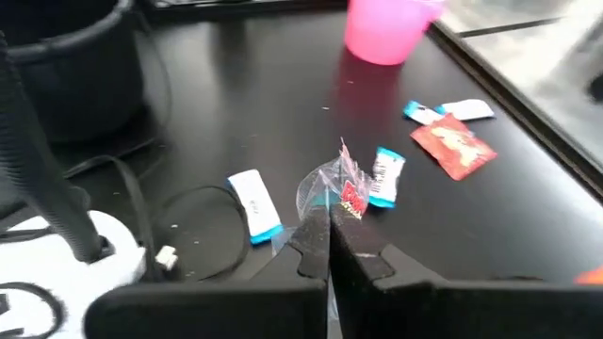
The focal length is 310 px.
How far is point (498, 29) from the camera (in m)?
2.50
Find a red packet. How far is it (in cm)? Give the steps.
Position in the image: (447, 139)
Endpoints: (432, 123), (476, 168)
Span in the image = √((476 − 432)² + (168 − 123)²) = 63 px
Real span ≈ 8.2 cm
Depth = focal length × real span / span in the image = 310 × 8.2 / 63 = 40.3 cm
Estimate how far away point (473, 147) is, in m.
0.41
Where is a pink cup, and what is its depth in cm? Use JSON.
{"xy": [388, 23], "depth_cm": 44.9}
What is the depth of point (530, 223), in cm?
36.3
